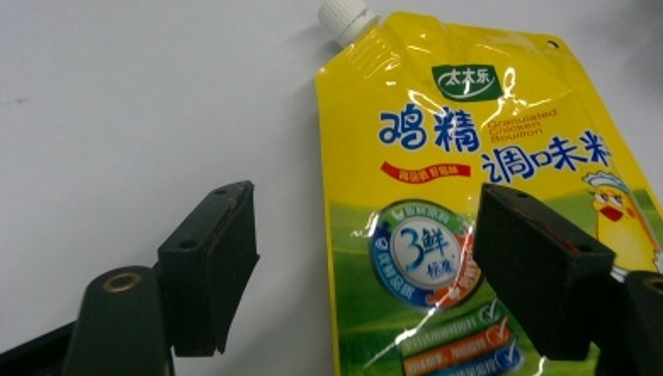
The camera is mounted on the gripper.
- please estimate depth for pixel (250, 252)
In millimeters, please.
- Estimated at 96 millimeters.
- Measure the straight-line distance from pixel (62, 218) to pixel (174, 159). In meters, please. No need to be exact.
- It comes to 0.04 meters.
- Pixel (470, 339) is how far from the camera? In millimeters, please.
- Maybe 113 millimeters.
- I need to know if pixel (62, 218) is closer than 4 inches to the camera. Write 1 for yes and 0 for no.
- 0
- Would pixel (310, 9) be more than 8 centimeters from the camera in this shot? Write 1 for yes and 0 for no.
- 1
